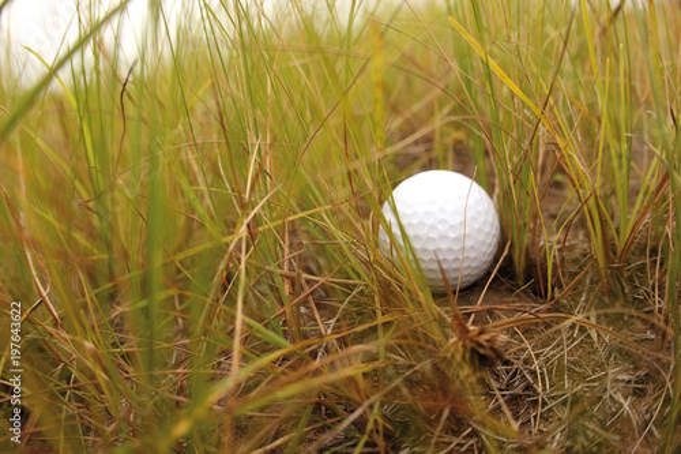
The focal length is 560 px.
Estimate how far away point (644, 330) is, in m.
0.17
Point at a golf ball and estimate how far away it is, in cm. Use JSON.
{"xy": [443, 227], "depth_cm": 19.5}
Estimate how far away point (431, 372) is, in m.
0.15
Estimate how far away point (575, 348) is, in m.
0.17
